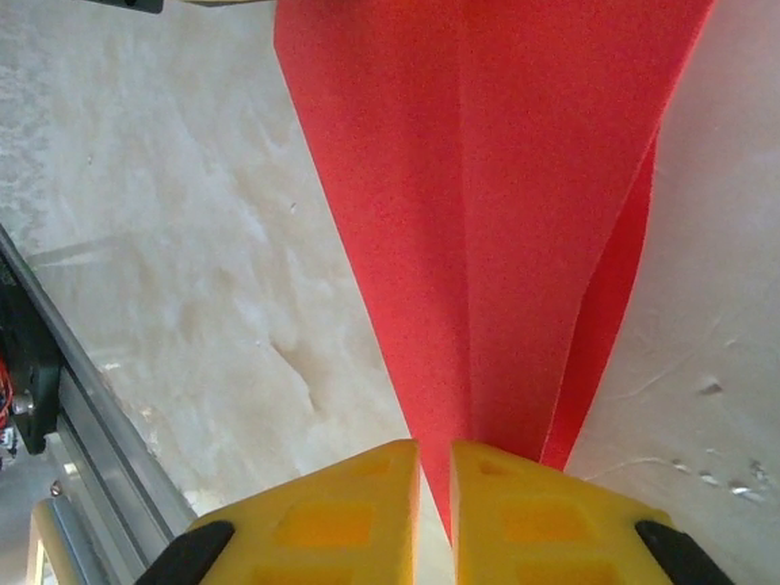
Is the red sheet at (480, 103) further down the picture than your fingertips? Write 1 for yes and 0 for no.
0
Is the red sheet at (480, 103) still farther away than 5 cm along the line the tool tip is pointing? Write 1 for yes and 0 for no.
0
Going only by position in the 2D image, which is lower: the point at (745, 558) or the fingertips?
the point at (745, 558)
